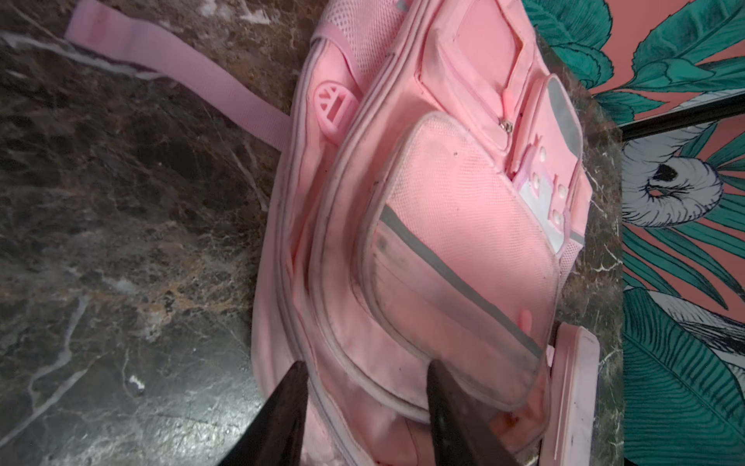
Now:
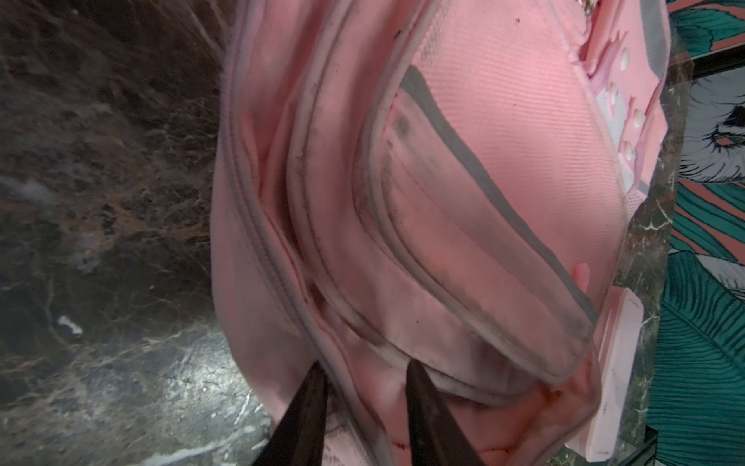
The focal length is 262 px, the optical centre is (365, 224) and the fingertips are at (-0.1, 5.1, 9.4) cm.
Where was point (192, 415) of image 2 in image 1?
[217, 454]
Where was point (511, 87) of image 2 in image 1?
[454, 199]
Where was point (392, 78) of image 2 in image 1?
[374, 215]
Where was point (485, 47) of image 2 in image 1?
[434, 179]
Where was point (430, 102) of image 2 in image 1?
[399, 224]
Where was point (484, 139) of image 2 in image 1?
[439, 236]
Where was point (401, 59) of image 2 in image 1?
[379, 203]
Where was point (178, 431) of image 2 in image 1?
out of view
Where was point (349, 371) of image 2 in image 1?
[343, 413]
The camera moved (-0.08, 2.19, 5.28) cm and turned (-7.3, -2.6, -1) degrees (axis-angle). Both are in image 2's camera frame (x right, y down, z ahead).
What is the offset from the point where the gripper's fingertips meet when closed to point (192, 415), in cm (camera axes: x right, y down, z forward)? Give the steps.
Match in image 1: (217, 454)
Lens distortion: small
With the camera's turn undone = (217, 454) rotated by (7.3, 2.6, 1) degrees = (242, 394)
Disparity in x = 242 - 192 = 50 px
Pixels from centre = 242 - 365 = -123 px
Depth = (focal length * move right - pixels from centre * move ahead) / disparity = (262 * (-0.08) - (-123) * 5.28) / 50 = (-20.96 - (-649.44)) / 50 = 628.48 / 50 = 12.6 cm
Right of the camera ≈ -8.3 cm
Down from the camera ≈ 8.6 cm
From the fingertips = (right, down, depth) - fingertips = (-8.3, 8.6, 12.6) - (-0.1, 5.1, 9.4) = (-8.2, 3.5, 3.2) cm
Between the fingers? no
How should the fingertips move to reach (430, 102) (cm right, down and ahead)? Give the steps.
Match in image 1: (399, 224)
Lens distortion: small, but non-square pixels can throw off triangulation
Depth ≈ 10.3 cm
Right of the camera ≈ 2.6 cm
Down from the camera ≈ -4.5 cm
From the fingertips = (right, down, depth) - fingertips = (2.6, -4.5, 10.3) - (-0.1, 5.1, 9.4) = (2.7, -9.6, 0.9) cm
Between the fingers? no
